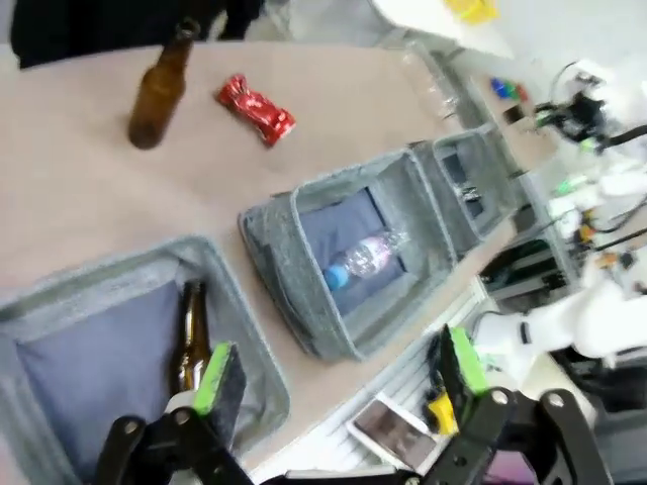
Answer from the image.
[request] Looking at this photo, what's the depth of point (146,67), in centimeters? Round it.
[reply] Looks like 46cm.
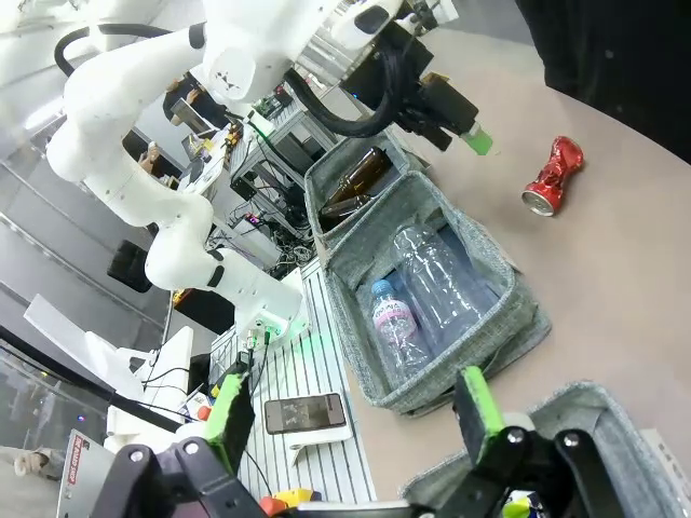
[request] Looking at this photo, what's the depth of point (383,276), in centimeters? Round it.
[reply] Looks like 64cm.
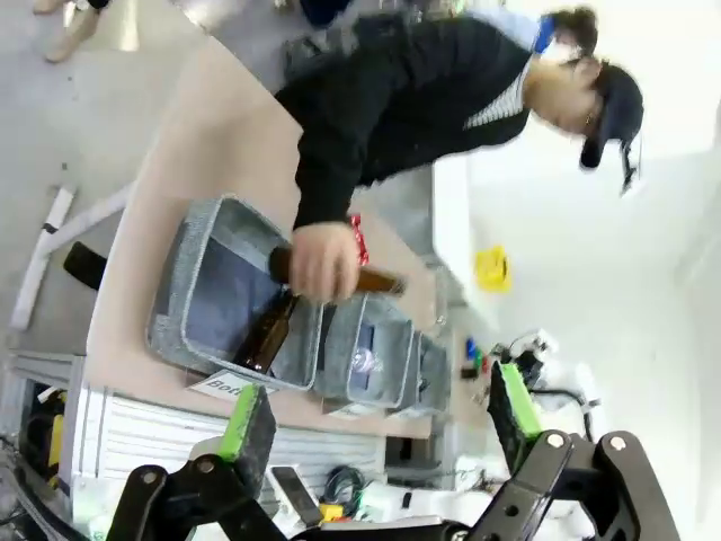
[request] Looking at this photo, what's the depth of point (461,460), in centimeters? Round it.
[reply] Looks like 213cm.
